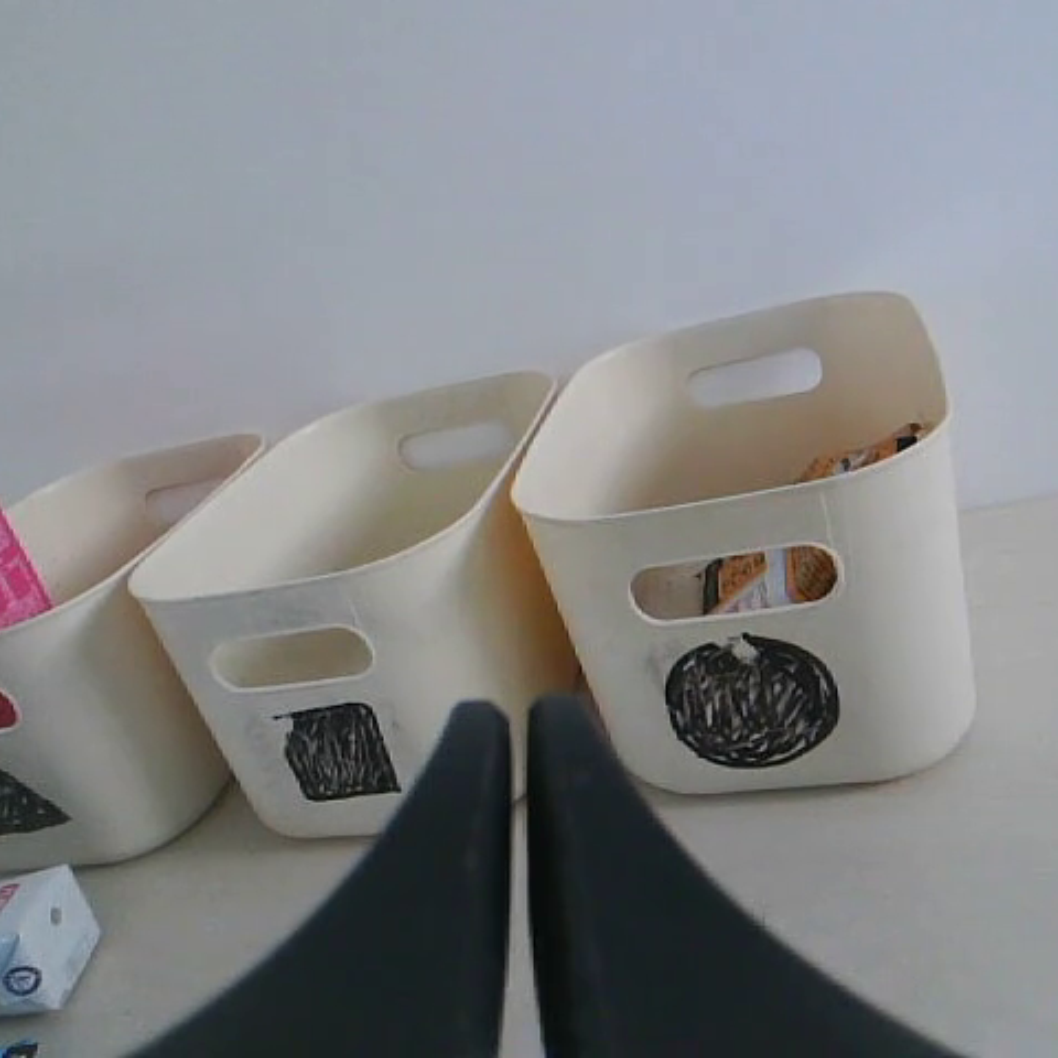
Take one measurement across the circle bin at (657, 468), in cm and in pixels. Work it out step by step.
True span ≈ 15.9 cm
Edges: (542, 565), (957, 528)
Span in the image = √((957 - 542)² + (565 - 528)²) = 417 px
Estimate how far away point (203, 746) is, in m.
0.57
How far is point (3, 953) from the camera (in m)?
0.46
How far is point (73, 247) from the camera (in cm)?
67.5
